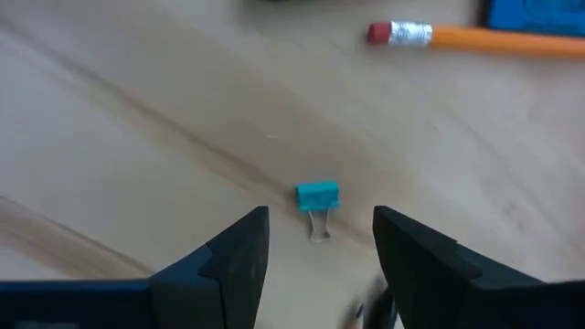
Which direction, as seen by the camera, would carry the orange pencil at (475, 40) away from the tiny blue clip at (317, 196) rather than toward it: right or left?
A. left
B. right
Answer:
B. right
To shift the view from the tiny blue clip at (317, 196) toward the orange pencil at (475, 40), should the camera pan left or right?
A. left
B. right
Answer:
B. right
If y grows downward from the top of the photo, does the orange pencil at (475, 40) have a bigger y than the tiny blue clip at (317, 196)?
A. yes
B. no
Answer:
B. no
